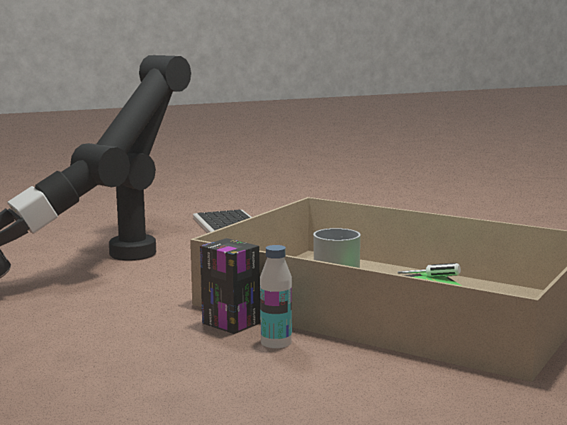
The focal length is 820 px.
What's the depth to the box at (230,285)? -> 1.31 m
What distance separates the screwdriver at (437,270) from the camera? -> 1.49 m
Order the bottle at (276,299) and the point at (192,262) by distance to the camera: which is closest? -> the bottle at (276,299)
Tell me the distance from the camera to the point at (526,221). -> 2.04 m
